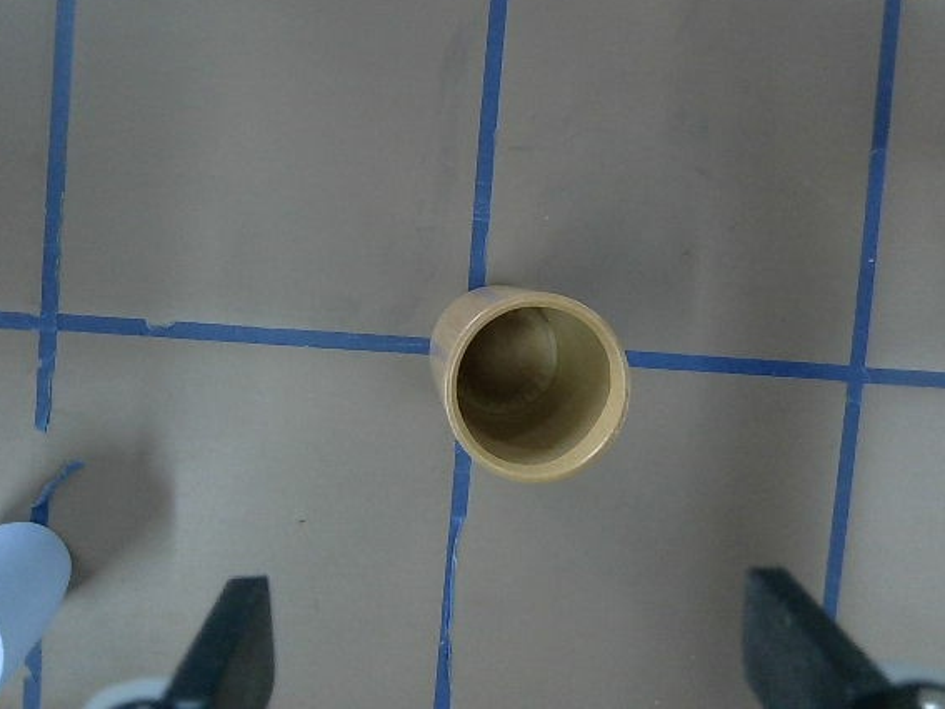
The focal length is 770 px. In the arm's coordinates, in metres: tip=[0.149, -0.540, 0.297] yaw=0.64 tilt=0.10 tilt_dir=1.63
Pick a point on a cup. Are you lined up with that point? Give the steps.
Cup: pixel (529, 367)
Where the gripper would land: (453, 440)
Gap right in the picture ≈ 0.051 m
Gap up in the picture ≈ 0.020 m
Picture right, in the arm's axes = (cos(yaw), sin(yaw)) = (cos(0.64), sin(0.64)) = (0.802, 0.597)
Picture up, in the arm's axes = (-sin(yaw), cos(yaw)) = (-0.597, 0.802)
Move = gap right × picture right + gap up × picture up = 0.051 × (0.802, 0.597) + 0.020 × (-0.597, 0.802) = (0.029, 0.046) m
New position = tip + move = (0.149, -0.540) + (0.029, 0.046) = (0.178, -0.494) m
Length of the move = √(0.029² + 0.046²) = 0.054 m
Lined up (within 0.02 m)? 0.054 ≥ 0.02, so no
